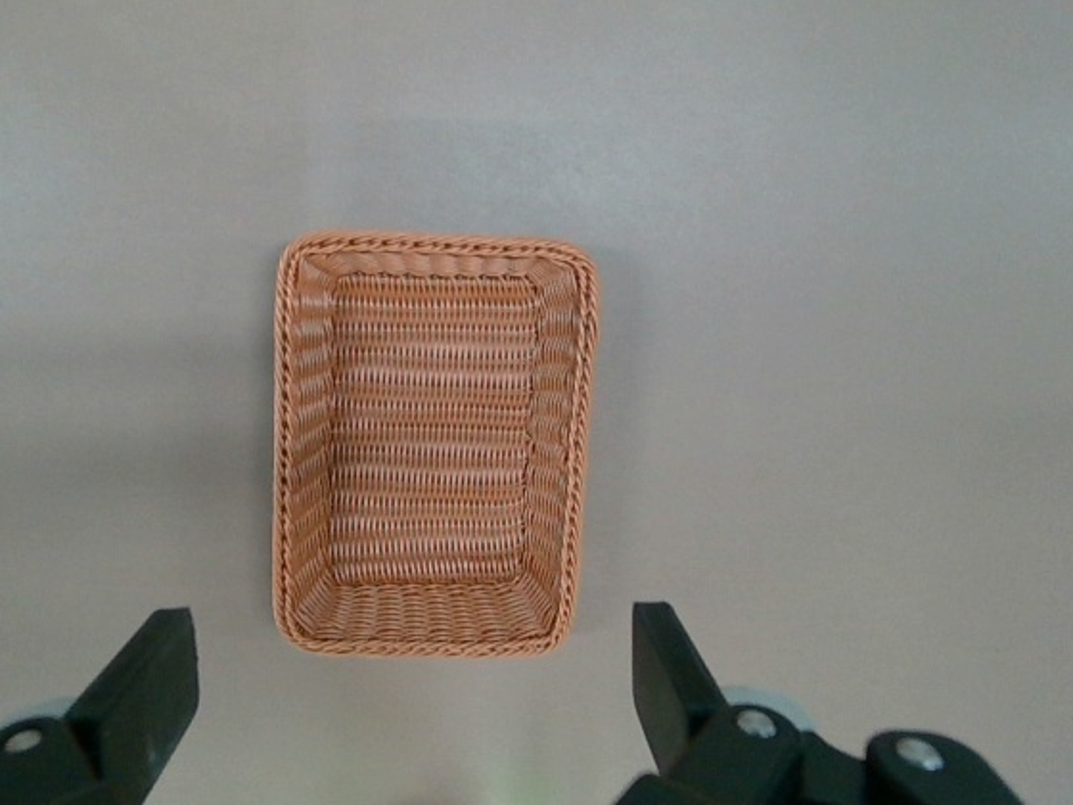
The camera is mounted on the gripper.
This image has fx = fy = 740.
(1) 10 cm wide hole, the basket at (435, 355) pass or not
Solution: no
